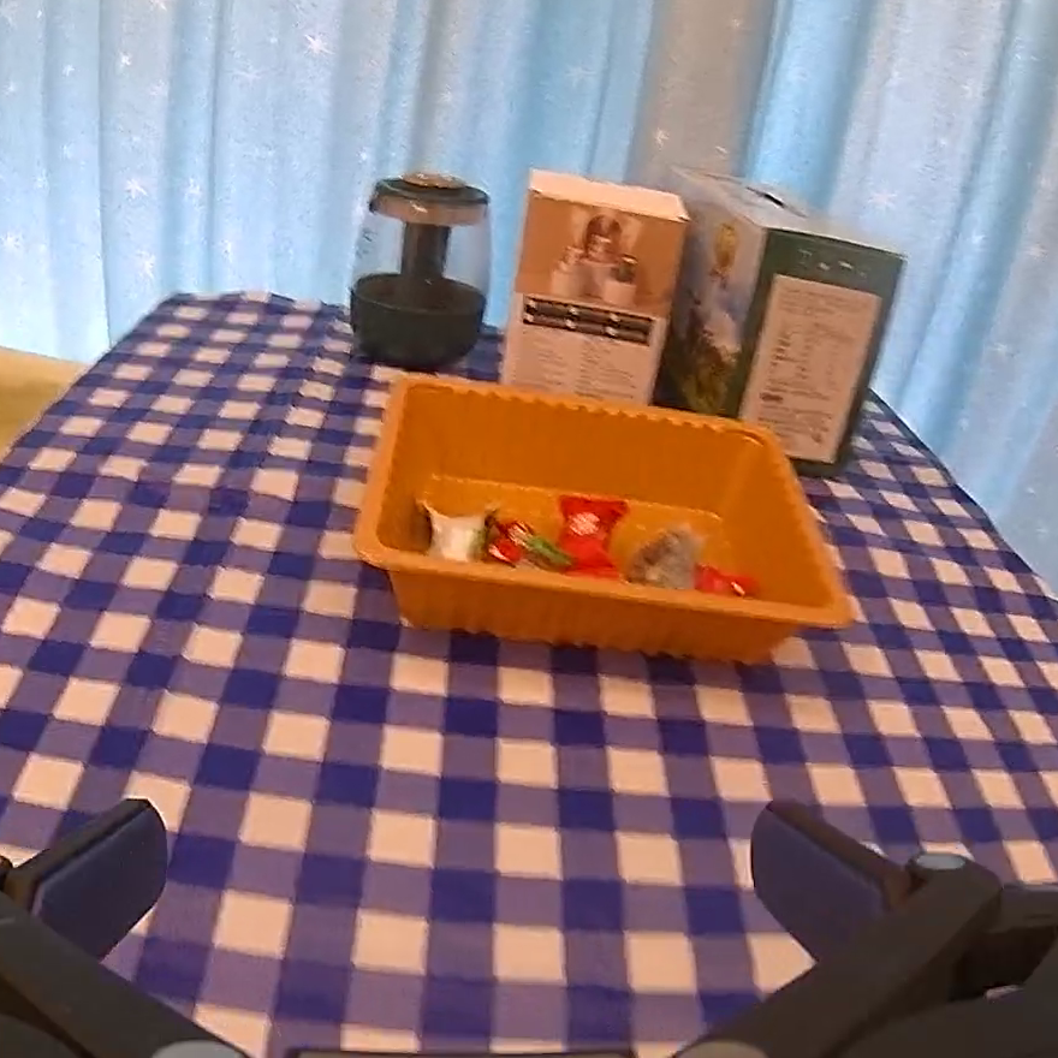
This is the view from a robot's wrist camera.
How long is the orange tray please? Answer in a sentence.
The maximum extent of the orange tray is roughly 0.278 m.

